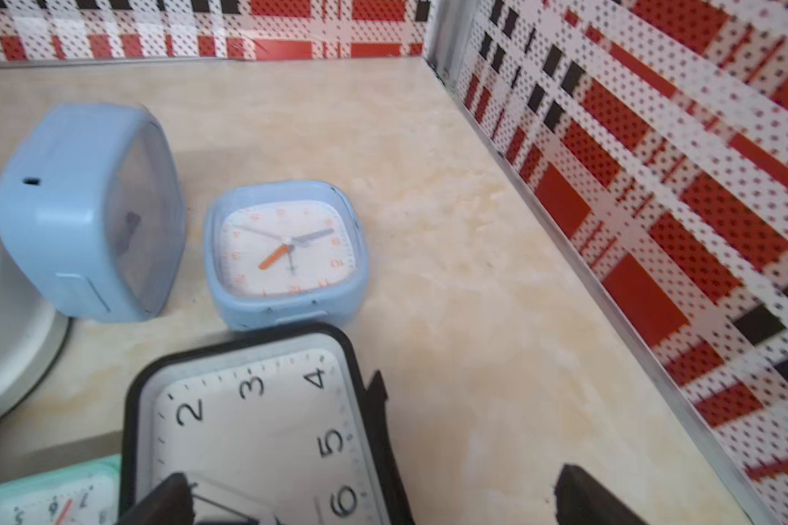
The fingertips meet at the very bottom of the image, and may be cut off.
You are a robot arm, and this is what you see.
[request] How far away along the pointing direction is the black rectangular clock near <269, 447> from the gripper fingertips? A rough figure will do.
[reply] 0.05 m
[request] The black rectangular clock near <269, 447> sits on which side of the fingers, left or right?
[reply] Left
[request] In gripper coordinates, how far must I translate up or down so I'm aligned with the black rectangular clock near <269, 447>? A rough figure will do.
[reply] Down 0.04 m
